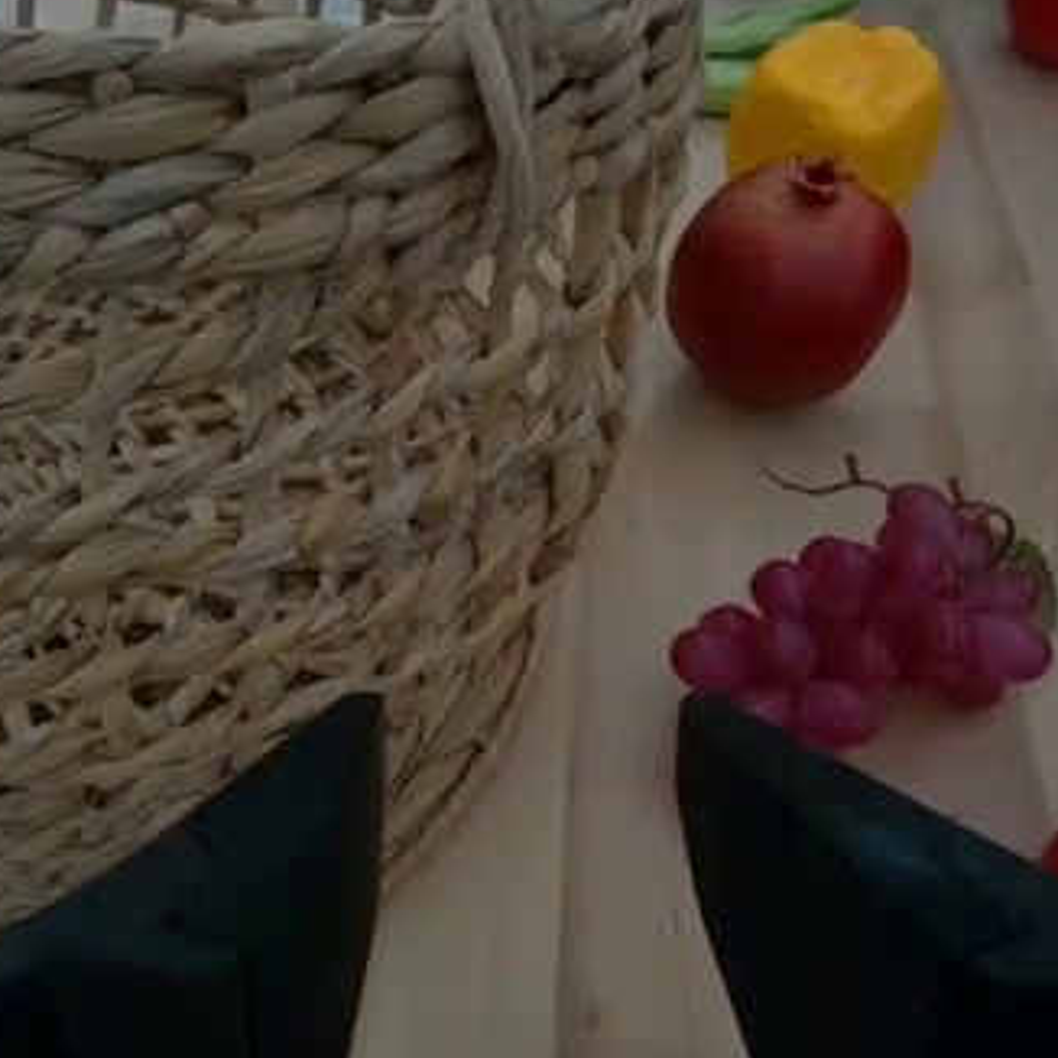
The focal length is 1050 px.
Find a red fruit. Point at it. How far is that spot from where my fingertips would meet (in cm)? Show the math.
Where the fingertips would meet: pixel (549, 751), depth: about 11.0 cm
Red fruit: pixel (793, 254), depth: about 34.3 cm
Ahead = object depth - fingertip depth = 34.3 - 11.0 = 23.3 cm
Right of the fingertips: about 10.2 cm
Down from the fingertips: about -12.2 cm
Total distance = sqrt(ahead^2 + right^2 + down^2) = sqrt(23.3^2 + 10.2^2 + (-12.2)^2) = 28.2 cm
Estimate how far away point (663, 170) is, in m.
0.218
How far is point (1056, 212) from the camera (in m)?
0.466
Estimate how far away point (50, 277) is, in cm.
14.5
